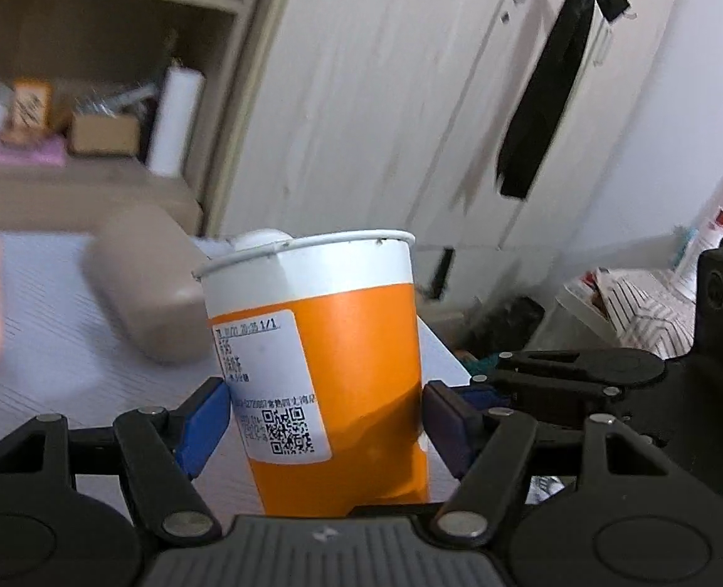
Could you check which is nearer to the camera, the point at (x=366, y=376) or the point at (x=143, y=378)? the point at (x=366, y=376)
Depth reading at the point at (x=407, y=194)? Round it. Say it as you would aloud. eighty-eight centimetres
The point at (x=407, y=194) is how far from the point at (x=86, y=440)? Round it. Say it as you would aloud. eighty-four centimetres
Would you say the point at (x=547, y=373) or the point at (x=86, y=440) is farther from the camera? the point at (x=547, y=373)
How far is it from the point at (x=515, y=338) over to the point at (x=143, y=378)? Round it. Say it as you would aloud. one hundred seventeen centimetres
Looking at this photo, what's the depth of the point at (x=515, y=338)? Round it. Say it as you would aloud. one hundred twenty-nine centimetres
